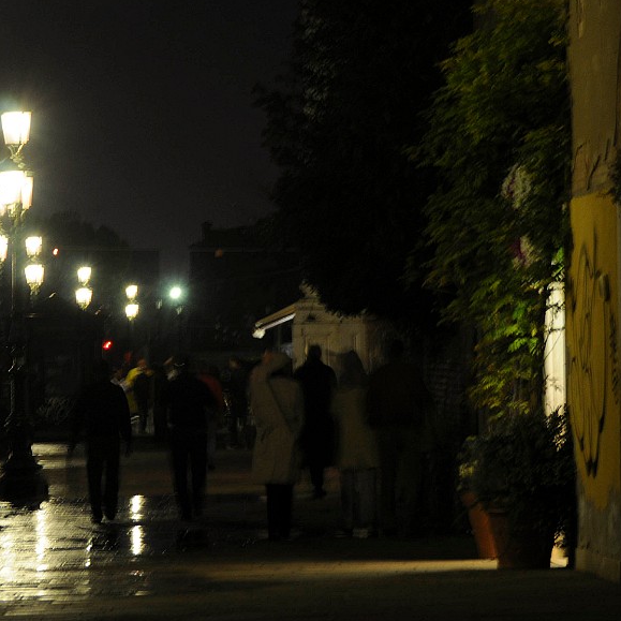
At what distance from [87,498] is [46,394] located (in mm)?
28578

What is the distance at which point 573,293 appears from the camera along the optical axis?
1378 cm

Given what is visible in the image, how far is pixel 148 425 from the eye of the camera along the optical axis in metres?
46.8

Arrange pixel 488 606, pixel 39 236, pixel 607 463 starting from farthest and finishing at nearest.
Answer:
pixel 39 236, pixel 607 463, pixel 488 606

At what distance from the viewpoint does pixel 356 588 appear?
11.7 metres

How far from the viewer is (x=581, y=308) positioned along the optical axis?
13.4 metres

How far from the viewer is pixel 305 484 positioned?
86.1ft

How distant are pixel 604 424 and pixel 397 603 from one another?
260 cm

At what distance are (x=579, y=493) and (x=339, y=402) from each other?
4768mm

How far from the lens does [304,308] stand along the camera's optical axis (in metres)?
43.8

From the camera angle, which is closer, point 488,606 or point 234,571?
point 488,606

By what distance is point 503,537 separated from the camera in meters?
13.9

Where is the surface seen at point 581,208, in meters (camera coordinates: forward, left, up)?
(13.40, -1.93, 0.72)

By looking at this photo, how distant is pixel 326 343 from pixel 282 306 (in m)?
27.9

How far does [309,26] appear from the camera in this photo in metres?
26.8

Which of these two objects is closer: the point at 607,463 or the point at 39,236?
the point at 607,463

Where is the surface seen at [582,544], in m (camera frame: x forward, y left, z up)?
(13.37, -1.93, -1.66)

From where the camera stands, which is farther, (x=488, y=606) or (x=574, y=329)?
(x=574, y=329)

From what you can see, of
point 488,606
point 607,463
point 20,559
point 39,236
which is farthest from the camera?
point 39,236

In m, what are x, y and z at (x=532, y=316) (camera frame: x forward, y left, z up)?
(15.61, -1.84, -0.05)

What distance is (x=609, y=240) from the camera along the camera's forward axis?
1240cm

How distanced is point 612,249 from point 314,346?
10.9 m

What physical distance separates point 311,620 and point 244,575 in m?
3.51
